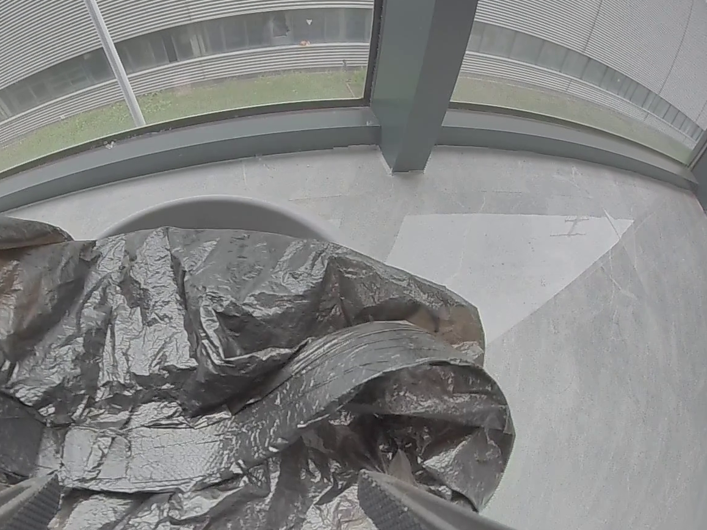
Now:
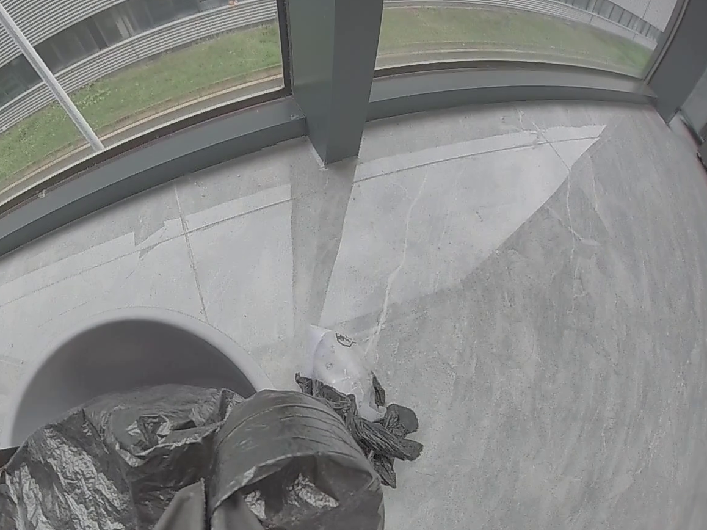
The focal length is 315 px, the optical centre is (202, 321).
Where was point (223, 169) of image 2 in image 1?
[293, 157]
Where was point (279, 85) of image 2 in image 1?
[358, 95]
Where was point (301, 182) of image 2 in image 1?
[367, 183]
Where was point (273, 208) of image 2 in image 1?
[337, 199]
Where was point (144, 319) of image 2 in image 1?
[239, 198]
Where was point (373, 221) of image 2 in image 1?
[432, 229]
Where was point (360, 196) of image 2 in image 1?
[422, 205]
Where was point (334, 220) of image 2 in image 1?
[396, 221]
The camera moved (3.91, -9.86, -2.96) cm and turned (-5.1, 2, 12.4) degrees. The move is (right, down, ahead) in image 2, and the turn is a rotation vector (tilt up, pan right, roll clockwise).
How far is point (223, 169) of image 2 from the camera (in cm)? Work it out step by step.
Same point in image 1: (293, 157)
Lens distortion: too large to triangulate
Depth ≈ 52.4 cm
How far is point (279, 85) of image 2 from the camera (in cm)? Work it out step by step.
Same point in image 1: (358, 95)
Lens distortion: too large to triangulate
Depth ≈ 46.5 cm
